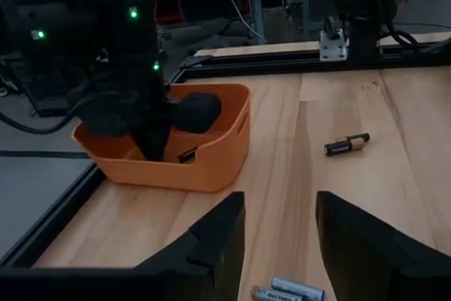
### Which sideways error, left or right from the camera's view, does the small dark battery at (338, 148) have when the gripper is the reference?
right

### If the silvery blue-tipped battery at (314, 293) and the small dark battery at (338, 148) were lined up directly in front of the lens without changing how far each is from it, which would stay fully visible, the silvery blue-tipped battery at (314, 293) or the small dark battery at (338, 148)?
the silvery blue-tipped battery

### Cutting a taut straight cable from the camera to each object, which object, the small dark battery at (338, 148) or the silvery blue-tipped battery at (314, 293), gets the shorter cable?
the silvery blue-tipped battery

### If I push the silvery blue-tipped battery at (314, 293) from its left side, will it move away from the centre or toward the centre of the photo?
away from the centre

### Suppose the picture is drawn on a screen starting at its top row. Which shows up first, the small dark battery at (338, 148) or the silvery blue-tipped battery at (314, 293)?
the small dark battery

